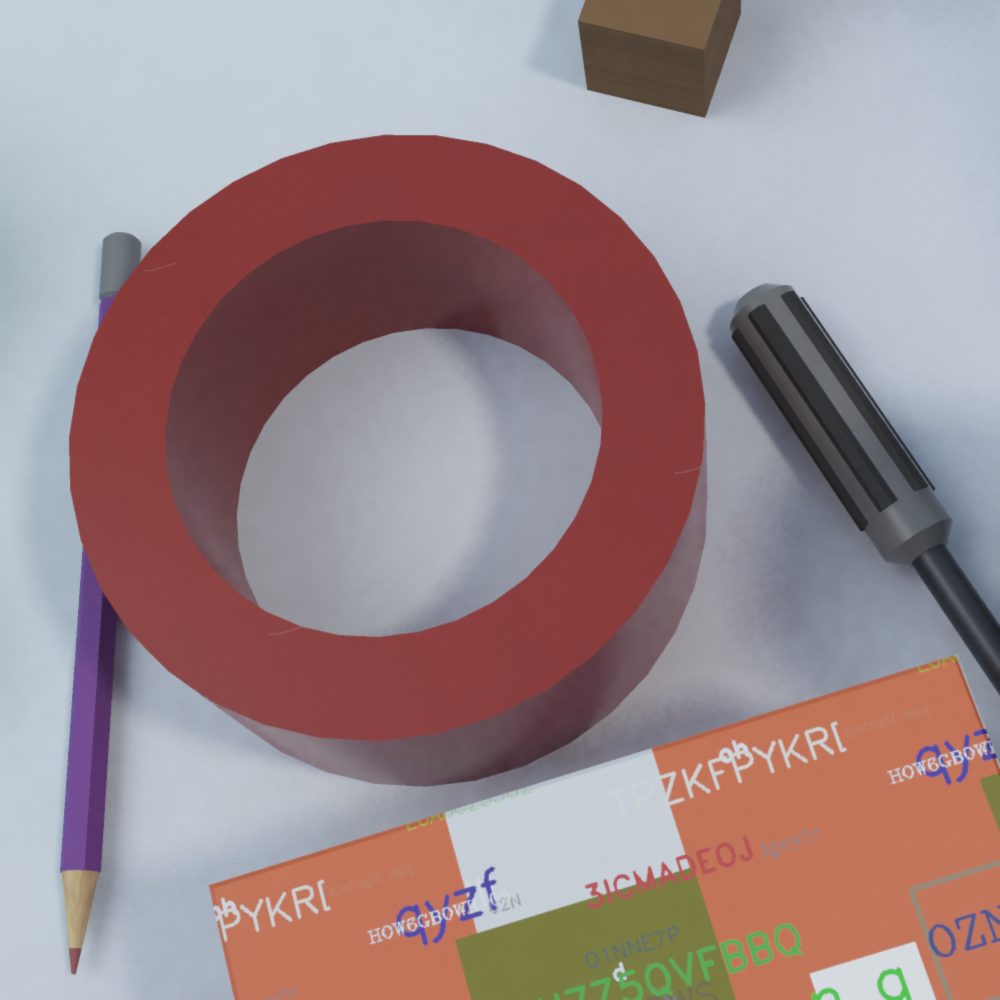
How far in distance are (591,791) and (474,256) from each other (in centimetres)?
11.2

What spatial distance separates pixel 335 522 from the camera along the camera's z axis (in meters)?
0.348

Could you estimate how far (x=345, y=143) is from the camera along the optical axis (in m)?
0.319

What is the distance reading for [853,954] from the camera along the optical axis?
0.786 ft

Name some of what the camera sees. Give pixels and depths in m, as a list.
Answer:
- screwdriver [860,455]: 0.323 m

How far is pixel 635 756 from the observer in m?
0.252

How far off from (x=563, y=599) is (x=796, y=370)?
0.074m

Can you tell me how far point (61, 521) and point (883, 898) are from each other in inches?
7.40

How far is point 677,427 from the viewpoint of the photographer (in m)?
0.294

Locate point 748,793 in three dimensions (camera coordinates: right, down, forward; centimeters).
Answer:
(3.5, 4.1, 24.8)

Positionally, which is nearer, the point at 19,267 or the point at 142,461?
the point at 142,461

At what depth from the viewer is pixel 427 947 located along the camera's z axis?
24.7cm

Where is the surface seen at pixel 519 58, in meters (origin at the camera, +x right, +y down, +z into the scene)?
(0.004, -0.094, 0.375)

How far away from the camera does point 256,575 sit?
0.346 meters

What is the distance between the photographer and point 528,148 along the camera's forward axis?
1.208ft

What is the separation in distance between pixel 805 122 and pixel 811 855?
175 mm

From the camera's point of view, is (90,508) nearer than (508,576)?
Yes

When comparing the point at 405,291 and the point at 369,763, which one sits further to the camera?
the point at 405,291
